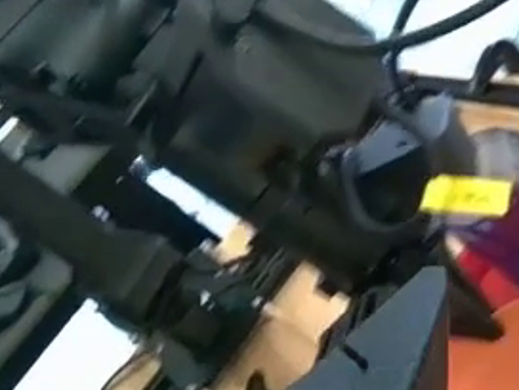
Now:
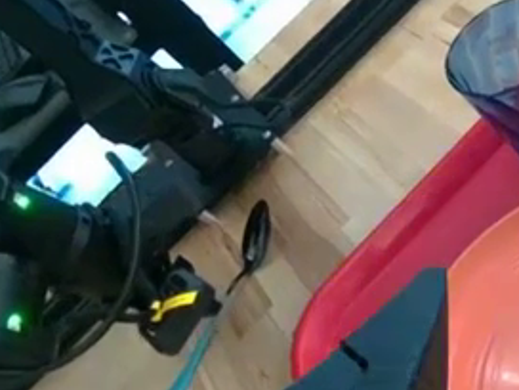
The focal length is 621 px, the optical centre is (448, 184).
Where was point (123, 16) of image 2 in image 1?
[99, 211]
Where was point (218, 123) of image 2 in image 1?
[206, 299]
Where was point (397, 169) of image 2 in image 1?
hidden
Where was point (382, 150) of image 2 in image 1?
hidden
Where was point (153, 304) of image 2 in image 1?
out of view
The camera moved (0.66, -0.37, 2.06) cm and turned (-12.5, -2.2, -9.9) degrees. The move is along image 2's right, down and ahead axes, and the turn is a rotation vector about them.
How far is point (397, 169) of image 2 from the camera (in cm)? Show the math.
Same point in image 1: hidden, so can't triangulate
Estimated depth ≈ 56.7 cm
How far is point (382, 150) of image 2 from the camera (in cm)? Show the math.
Same point in image 1: hidden, so can't triangulate
Estimated depth ≈ 59.1 cm
